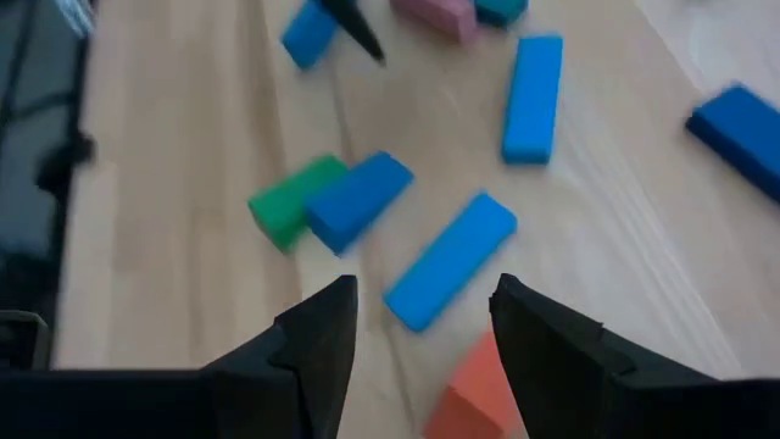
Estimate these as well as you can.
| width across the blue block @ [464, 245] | 2.5 cm |
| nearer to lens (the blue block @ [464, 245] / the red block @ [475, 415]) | the red block |
